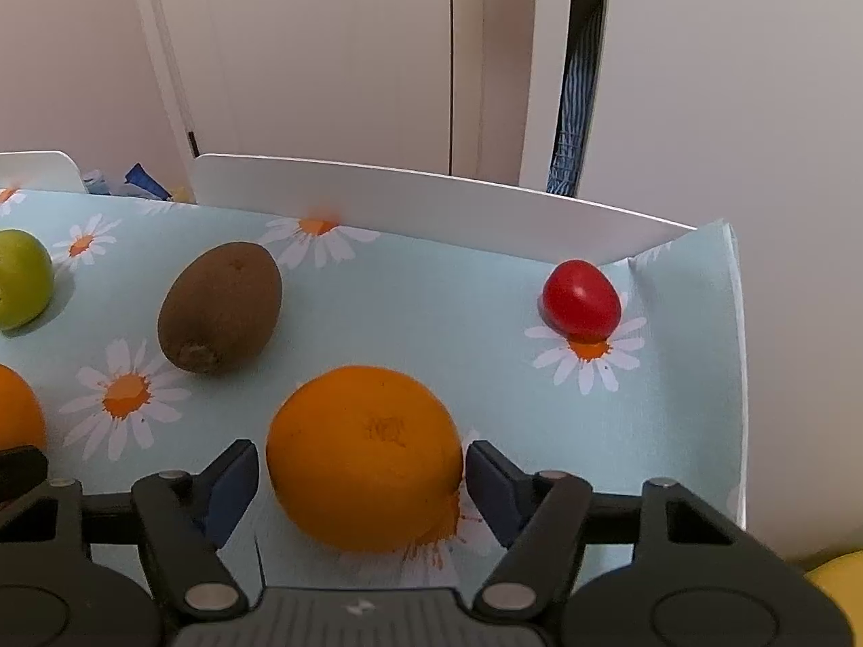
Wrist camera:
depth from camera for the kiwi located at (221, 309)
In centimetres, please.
18.6 cm
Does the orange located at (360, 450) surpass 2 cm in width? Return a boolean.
True
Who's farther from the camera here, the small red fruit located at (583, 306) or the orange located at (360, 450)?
The small red fruit
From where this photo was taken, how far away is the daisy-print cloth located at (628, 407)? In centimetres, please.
17.6 cm
